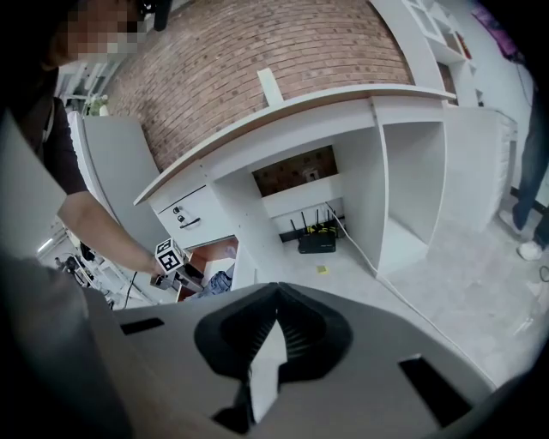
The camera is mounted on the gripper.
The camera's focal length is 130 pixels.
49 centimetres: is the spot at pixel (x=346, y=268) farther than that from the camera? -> Yes
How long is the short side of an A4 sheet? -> The short side of an A4 sheet is 210 mm.
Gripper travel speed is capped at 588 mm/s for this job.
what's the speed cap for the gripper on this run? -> The gripper's travel speed is capped at 588 mm/s.
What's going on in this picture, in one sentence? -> A wide-angle gripper camera looks at a white desk against a brick-patterned wall while a person on the left reaches toward a drawer with a device carrying a black-and-white marker cube.
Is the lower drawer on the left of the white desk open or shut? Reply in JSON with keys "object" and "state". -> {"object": "lower left desk drawer", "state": "open"}
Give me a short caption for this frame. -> Gripper view of a white desk
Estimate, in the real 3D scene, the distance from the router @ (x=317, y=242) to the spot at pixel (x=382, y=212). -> ~54.1 centimetres
